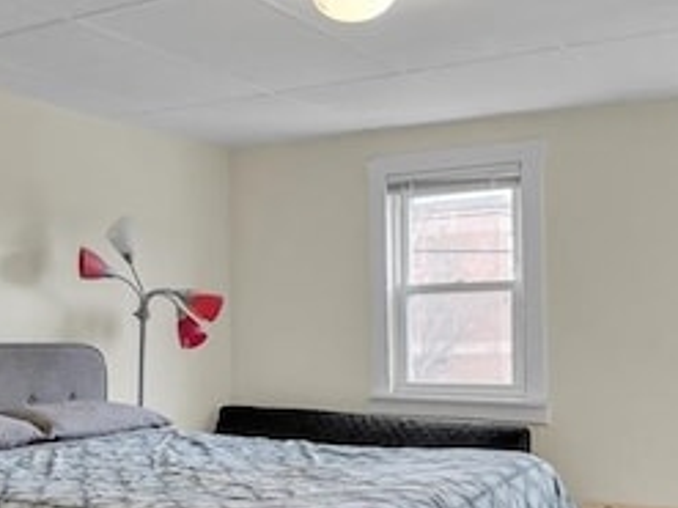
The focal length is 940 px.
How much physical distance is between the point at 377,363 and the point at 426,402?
0.35m

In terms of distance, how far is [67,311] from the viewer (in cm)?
453

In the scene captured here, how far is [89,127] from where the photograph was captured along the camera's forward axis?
15.6 ft

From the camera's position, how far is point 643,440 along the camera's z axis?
15.2ft

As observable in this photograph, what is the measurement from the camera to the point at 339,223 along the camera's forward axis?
5459mm

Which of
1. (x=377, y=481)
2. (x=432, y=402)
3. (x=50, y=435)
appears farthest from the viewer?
(x=432, y=402)

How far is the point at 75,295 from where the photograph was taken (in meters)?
4.58

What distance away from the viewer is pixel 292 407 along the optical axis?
5.45m

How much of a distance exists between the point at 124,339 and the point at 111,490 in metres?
2.40

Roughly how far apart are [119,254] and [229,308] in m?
1.14

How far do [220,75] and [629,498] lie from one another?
2763mm

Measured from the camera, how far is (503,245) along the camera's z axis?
5.11 m

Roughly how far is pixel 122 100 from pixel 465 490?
267 cm

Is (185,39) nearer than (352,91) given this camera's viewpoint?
Yes

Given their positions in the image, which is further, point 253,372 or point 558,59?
point 253,372

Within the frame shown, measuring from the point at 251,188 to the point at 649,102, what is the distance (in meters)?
2.24

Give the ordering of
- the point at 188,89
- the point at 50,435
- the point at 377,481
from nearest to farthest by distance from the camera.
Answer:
the point at 377,481 < the point at 50,435 < the point at 188,89

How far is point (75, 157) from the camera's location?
15.3 ft

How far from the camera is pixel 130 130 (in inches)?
198

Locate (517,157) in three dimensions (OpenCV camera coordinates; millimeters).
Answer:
(883, -468, 5002)

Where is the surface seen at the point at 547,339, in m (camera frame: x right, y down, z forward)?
(1.03, 0.44, 4.88)

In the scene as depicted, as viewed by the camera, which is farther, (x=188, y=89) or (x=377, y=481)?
(x=188, y=89)

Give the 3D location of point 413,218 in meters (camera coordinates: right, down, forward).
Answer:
(0.39, -0.18, 5.34)
